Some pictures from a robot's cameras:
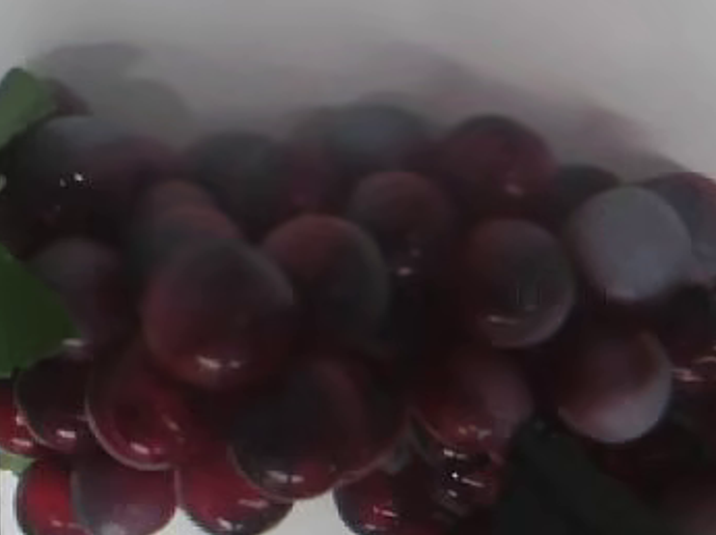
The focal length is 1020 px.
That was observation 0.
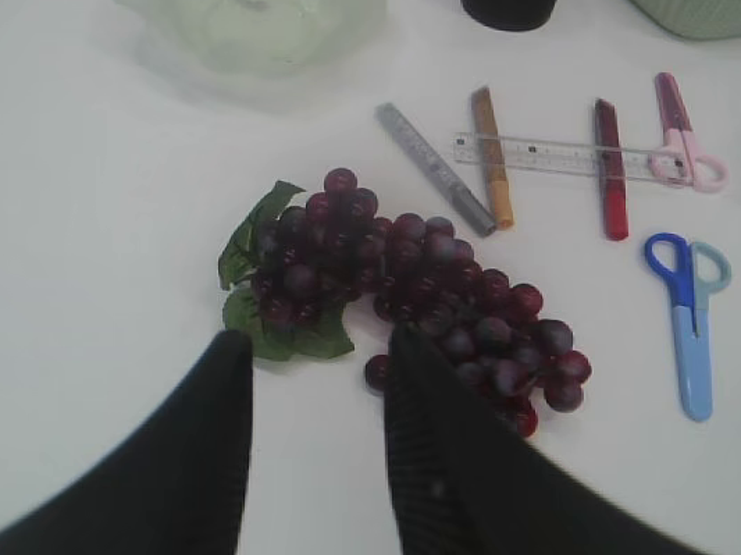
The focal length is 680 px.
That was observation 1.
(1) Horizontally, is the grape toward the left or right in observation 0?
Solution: left
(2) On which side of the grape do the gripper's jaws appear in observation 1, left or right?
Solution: left
